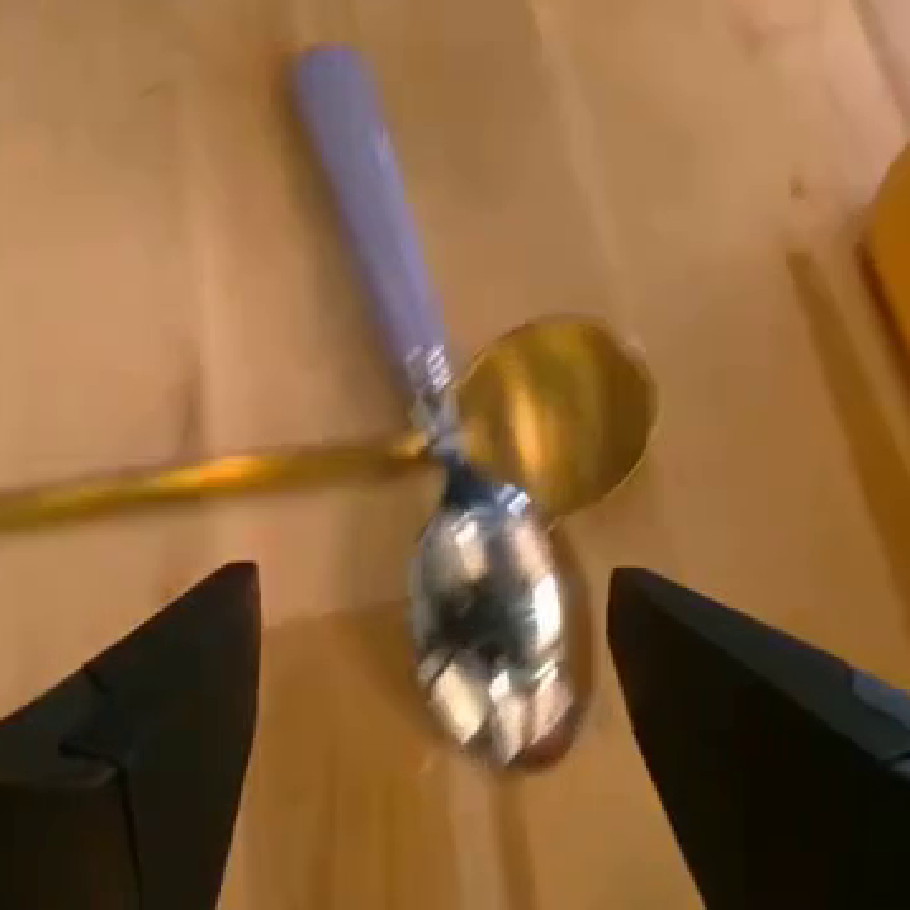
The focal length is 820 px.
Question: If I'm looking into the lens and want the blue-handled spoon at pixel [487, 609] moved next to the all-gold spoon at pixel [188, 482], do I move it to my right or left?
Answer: right

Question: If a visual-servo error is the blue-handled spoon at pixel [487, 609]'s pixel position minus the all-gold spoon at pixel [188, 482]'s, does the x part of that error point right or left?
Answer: right

